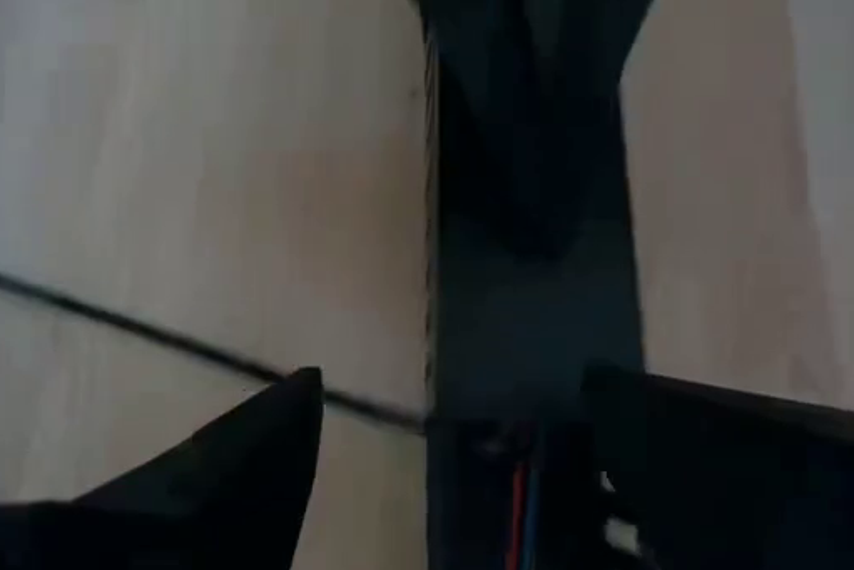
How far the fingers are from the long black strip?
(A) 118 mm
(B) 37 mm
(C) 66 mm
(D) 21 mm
A
